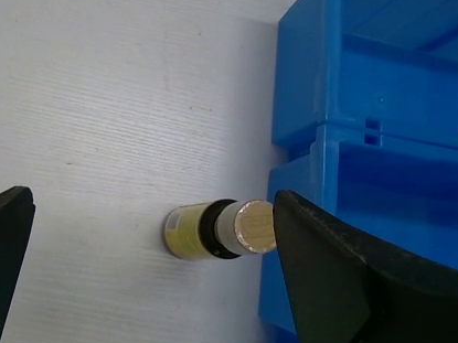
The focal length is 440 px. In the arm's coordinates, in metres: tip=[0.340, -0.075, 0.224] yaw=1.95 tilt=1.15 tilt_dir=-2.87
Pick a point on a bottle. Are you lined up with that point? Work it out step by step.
Bottle: at (226, 228)
Spot straight below the gripper: (99, 233)
Error right in the picture ≈ 0.055 m
Error up in the picture ≈ -0.005 m
Picture right, in the arm's axes = (cos(yaw), sin(yaw)) = (cos(1.95), sin(1.95)) = (-0.370, 0.929)
Picture up, in the arm's axes = (-sin(yaw), cos(yaw)) = (-0.929, -0.370)
Move = error right × picture right + error up × picture up = 0.055 × (-0.370, 0.929) + (-0.005) × (-0.929, -0.370) = (-0.016, 0.053) m
New position = tip + move = (0.340, -0.075) + (-0.016, 0.053) = (0.324, -0.022) m
Distance to move = √((-0.016)² + 0.053²) = 0.055 m
Lined up (within 0.02 m)? 0.055 ≥ 0.02, so no
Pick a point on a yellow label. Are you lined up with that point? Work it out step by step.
Yellow label: at (182, 239)
Spot straight below the gripper: (99, 233)
Error right in the picture ≈ 0.053 m
Error up in the picture ≈ -0.007 m
Picture right, in the arm's axes = (cos(yaw), sin(yaw)) = (cos(1.95), sin(1.95)) = (-0.370, 0.929)
Picture up, in the arm's axes = (-sin(yaw), cos(yaw)) = (-0.929, -0.370)
Move = error right × picture right + error up × picture up = 0.053 × (-0.370, 0.929) + (-0.007) × (-0.929, -0.370) = (-0.013, 0.052) m
New position = tip + move = (0.340, -0.075) + (-0.013, 0.052) = (0.327, -0.023) m
Distance to move = √((-0.013)² + 0.052²) = 0.054 m
Lined up (within 0.02 m)? 0.054 ≥ 0.02, so no
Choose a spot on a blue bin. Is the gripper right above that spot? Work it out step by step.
Blue bin: at (401, 41)
Spot straight below the gripper: (99, 233)
Error right in the picture ≈ 0.292 m
Error up in the picture ≈ 0.193 m
Picture right, in the arm's axes = (cos(yaw), sin(yaw)) = (cos(1.95), sin(1.95)) = (-0.370, 0.929)
Picture up, in the arm's axes = (-sin(yaw), cos(yaw)) = (-0.929, -0.370)
Move = error right × picture right + error up × picture up = 0.292 × (-0.370, 0.929) + 0.193 × (-0.929, -0.370) = (-0.287, 0.200) m
New position = tip + move = (0.340, -0.075) + (-0.287, 0.200) = (0.053, 0.125) m
Distance to move = √((-0.287)² + 0.200²) = 0.350 m
Lined up (within 0.02 m)? 0.350 ≥ 0.02, so no
